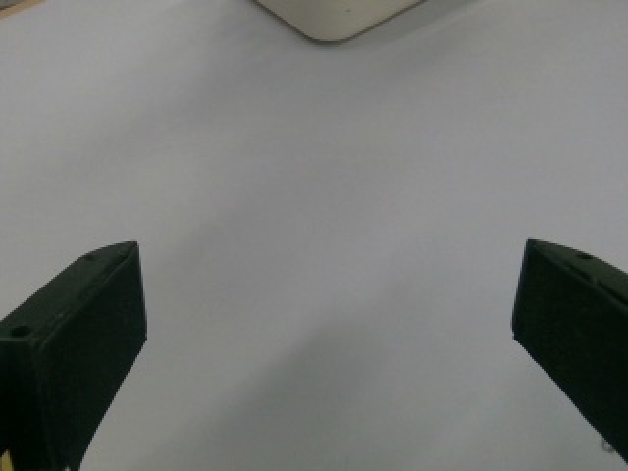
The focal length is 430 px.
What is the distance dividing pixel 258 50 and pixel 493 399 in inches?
8.52

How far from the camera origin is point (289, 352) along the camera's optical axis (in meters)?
0.148

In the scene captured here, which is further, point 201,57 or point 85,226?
point 201,57

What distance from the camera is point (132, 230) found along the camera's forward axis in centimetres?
18.2

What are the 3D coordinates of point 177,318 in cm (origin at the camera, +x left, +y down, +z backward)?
(5.2, 3.1, -15.7)

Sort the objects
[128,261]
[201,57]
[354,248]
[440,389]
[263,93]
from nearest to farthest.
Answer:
[128,261] → [440,389] → [354,248] → [263,93] → [201,57]

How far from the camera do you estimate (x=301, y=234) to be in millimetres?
175

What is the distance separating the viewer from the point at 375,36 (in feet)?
0.815

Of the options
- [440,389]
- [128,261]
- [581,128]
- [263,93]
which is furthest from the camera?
[263,93]

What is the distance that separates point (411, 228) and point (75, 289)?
0.131 metres

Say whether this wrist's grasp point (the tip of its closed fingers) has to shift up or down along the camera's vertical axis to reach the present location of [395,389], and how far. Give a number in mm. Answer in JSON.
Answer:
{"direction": "down", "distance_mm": 42}

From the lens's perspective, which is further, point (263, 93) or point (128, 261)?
point (263, 93)

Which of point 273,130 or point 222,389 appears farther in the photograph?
point 273,130

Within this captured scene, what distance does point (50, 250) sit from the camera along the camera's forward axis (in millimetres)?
179

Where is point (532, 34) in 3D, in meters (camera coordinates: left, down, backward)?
(-0.118, -0.109, -0.238)

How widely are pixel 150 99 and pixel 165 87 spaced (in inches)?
0.47

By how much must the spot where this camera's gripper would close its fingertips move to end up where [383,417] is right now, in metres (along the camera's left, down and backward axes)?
(-0.020, 0.049, -0.021)

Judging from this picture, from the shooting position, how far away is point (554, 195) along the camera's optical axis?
178 millimetres

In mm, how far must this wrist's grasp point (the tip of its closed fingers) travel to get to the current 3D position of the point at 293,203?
74

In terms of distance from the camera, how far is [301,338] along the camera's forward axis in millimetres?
150

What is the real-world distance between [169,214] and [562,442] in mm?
163

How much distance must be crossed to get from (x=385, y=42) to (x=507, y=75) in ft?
0.223

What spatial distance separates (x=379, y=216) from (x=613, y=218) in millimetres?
87

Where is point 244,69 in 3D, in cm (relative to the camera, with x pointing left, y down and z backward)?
(4.0, -9.5, -24.1)

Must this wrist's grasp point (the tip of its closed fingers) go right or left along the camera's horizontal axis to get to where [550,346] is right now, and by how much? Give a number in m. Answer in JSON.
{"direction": "right", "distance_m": 0.047}

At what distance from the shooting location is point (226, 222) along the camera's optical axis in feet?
0.593

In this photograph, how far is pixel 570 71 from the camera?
0.717 feet
